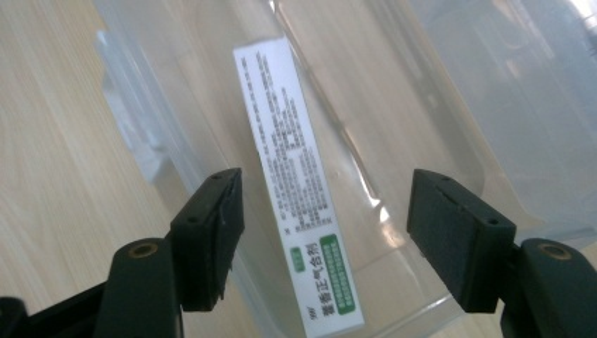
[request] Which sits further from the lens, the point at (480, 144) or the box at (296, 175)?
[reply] the point at (480, 144)
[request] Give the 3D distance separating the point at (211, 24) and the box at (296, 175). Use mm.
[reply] 169 mm
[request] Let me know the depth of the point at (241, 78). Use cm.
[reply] 14.1 cm
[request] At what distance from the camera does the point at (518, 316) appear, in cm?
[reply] 6.3 cm
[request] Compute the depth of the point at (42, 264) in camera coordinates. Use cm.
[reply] 22.9 cm
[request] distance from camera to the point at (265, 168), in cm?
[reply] 13.9 cm
